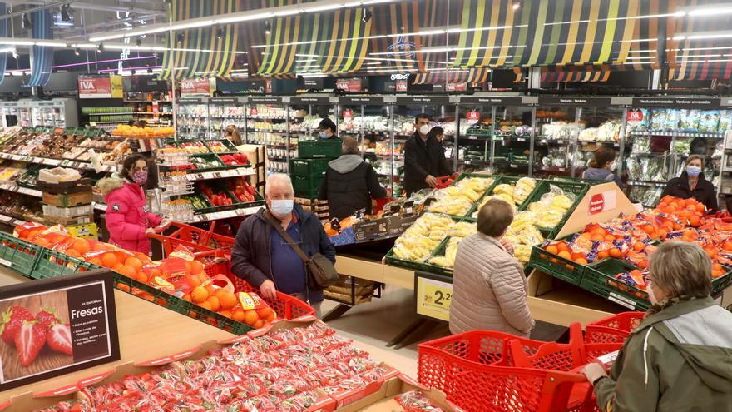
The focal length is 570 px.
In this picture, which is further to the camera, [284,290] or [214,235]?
[214,235]

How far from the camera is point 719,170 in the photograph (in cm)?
751

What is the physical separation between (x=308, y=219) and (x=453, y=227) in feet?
5.31

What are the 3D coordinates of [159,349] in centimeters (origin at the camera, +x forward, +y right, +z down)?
(234, -84, 58)

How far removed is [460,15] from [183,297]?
8.76 m

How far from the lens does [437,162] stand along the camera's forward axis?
7719mm

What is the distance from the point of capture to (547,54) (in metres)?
6.96

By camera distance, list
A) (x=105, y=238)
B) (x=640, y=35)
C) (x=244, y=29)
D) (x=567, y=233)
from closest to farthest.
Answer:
(x=567, y=233) → (x=640, y=35) → (x=105, y=238) → (x=244, y=29)

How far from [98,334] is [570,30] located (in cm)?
631

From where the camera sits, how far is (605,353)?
2666 millimetres

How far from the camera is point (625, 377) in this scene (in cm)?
198

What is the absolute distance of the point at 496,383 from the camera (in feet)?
7.77

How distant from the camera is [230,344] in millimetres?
2436

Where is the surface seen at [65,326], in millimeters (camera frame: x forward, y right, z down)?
(2029, -1068, 428)

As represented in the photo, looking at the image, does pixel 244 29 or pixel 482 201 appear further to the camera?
pixel 244 29

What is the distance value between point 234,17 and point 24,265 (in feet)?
22.1

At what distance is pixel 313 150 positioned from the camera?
29.5 feet

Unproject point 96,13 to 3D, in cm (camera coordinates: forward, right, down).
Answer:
(2591, -1220, -871)

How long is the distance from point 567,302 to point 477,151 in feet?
19.4

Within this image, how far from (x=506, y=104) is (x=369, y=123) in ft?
10.3

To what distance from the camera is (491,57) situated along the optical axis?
7.32 metres

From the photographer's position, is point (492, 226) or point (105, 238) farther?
point (105, 238)

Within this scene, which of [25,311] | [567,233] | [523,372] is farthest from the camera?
[567,233]
